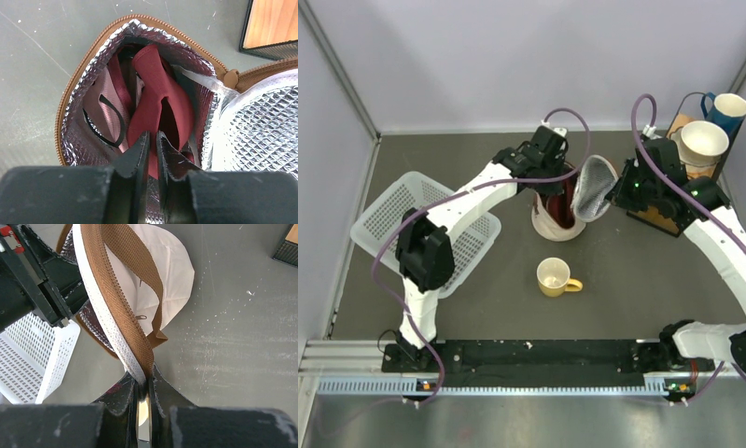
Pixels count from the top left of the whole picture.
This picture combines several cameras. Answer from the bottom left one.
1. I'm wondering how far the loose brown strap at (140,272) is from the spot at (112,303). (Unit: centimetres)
~10.4 cm
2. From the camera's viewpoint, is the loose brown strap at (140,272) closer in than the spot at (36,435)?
Nope
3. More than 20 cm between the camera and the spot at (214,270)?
Yep
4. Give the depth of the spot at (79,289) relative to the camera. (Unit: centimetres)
~22.3 cm
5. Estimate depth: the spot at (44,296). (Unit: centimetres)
~19.0 cm
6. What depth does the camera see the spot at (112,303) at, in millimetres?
~91 mm
